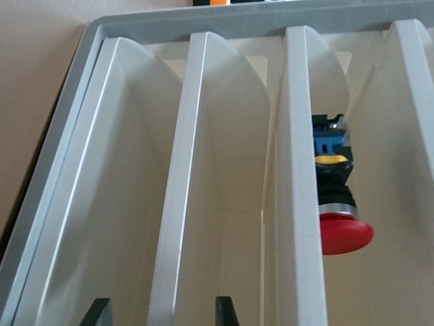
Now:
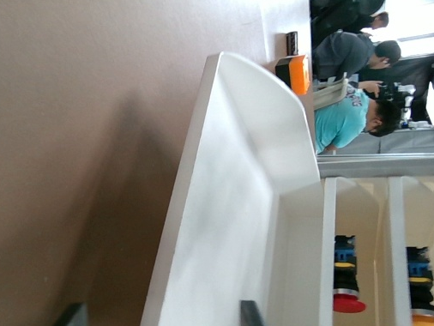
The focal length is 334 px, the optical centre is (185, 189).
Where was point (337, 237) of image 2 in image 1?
[313, 116]
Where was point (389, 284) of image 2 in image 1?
[414, 190]
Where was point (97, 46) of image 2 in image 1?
out of view
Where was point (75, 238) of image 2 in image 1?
out of view
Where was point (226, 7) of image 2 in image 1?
out of view
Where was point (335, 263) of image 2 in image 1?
[317, 157]
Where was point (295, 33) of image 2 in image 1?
out of view
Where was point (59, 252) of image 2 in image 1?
out of view
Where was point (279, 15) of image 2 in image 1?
out of view
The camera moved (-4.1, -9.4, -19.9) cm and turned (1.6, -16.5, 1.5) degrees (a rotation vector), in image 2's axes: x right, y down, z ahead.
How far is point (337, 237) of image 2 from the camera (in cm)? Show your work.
Match in image 1: (313, 116)
Lens distortion: small
Corrected for the turn = (313, 116) rotated by (-1.6, 16.5, -1.5) degrees = (437, 109)
Parallax in y = 109 − 237 = -128 px
Pixels from centre = 109 − 189 = -80 px
Depth = (focal length × move down − pixels from centre × move ahead) / parallax = (334 × (-9.4) − (-80) × (-19.9)) / (-128) = (-3139.6 − 1592) / (-128) = -4731.6 / (-128) = 37.0 cm
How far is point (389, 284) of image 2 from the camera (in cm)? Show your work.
Match in image 1: (414, 190)
Lens distortion: small
Corrected for the turn = (414, 190) rotated by (-1.6, 16.5, -1.5) degrees = (597, 192)
Parallax in x = 597 − 389 = 208 px
Pixels from centre = 597 − 185 = 412 px
Depth = (focal length × move right − pixels from centre × move ahead) / parallax = (334 × (-4.1) − 412 × (-19.9)) / 208 = (-1369.4 − (-8198.8)) / 208 = 6829.4 / 208 = 32.8 cm
